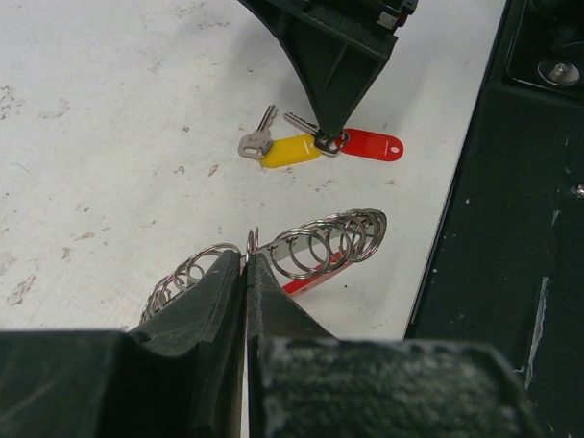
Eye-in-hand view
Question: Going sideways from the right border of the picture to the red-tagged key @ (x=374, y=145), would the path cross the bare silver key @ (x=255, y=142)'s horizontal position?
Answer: no

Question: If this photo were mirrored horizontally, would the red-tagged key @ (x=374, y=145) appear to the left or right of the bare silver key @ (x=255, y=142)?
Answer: left

